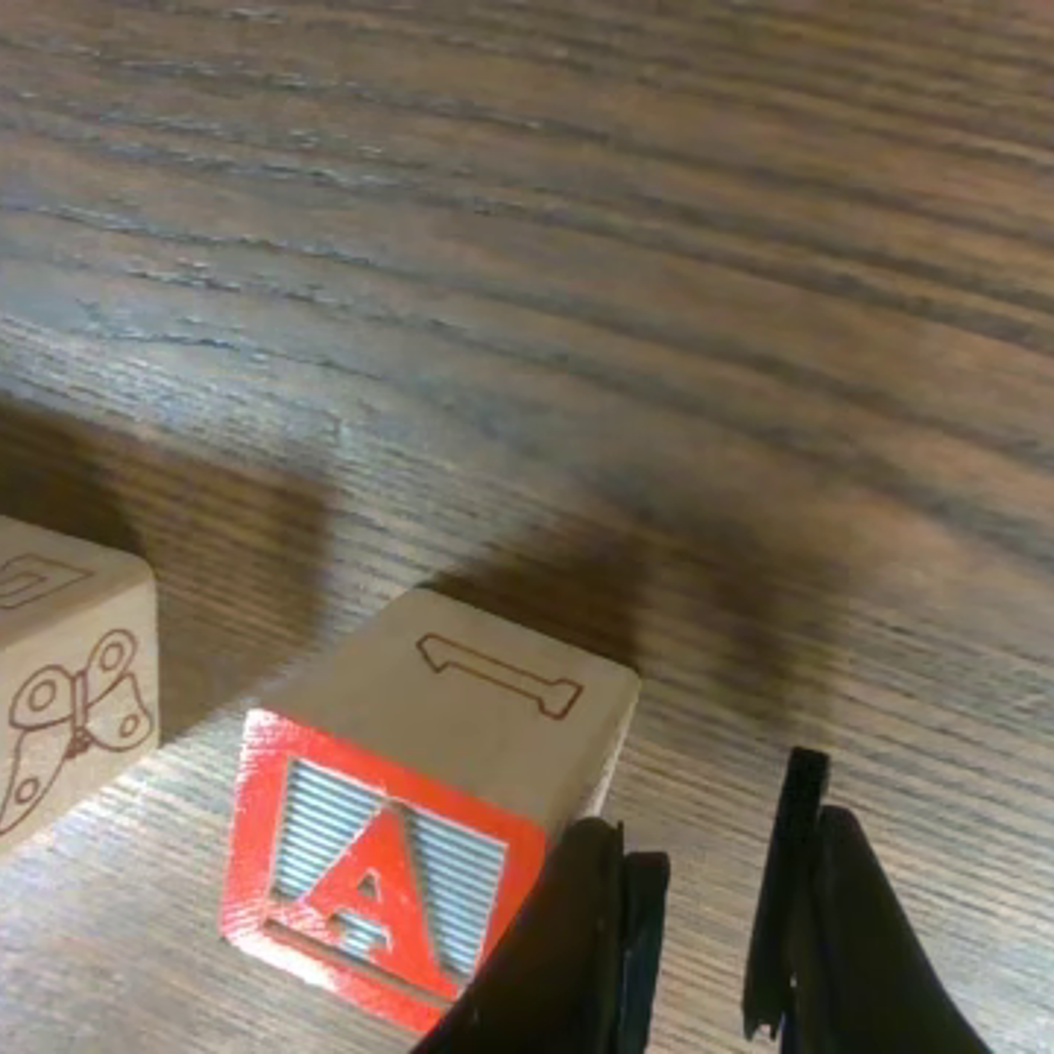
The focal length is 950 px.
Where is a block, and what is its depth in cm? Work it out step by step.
Location: (437, 742)
Edge pixels: (333, 988), (483, 613)
Apparent size = √((483 − 333)² + (988 − 613)²) = 404 px
Physical size ≈ 4.2 cm
Distance = focal length × physical size ÷ apparent size = 950 × 4.2 ÷ 404 = 9.9 cm
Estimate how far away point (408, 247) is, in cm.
10.0
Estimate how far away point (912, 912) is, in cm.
10.9
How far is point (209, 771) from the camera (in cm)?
13.1
